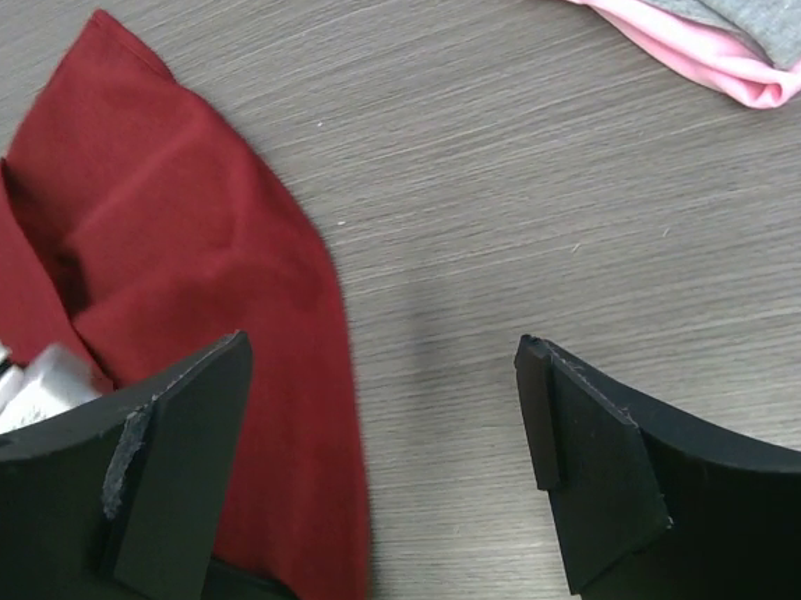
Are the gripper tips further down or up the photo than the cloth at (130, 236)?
In the photo, the gripper tips appear further down.
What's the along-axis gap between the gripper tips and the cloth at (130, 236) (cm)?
The cloth at (130, 236): 16.9 cm.
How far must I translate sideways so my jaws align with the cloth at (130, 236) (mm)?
Around 169 mm left.
